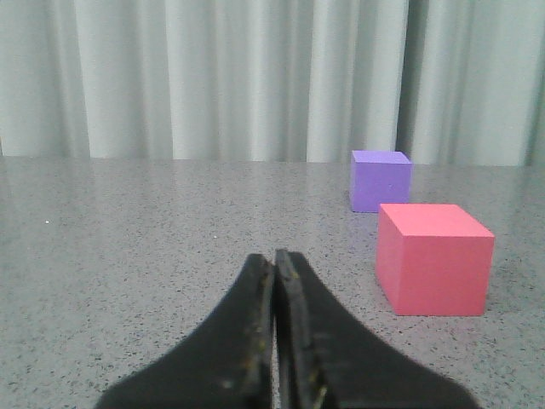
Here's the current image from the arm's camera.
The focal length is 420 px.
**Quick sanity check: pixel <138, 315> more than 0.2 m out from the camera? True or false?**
True

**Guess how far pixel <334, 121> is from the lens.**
About 0.697 m

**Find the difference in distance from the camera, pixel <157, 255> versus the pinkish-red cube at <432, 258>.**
About 0.098 m

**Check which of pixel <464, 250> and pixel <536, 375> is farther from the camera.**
Pixel <464, 250>

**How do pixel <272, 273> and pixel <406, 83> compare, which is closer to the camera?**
Pixel <272, 273>

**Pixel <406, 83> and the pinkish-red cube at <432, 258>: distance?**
About 0.483 m

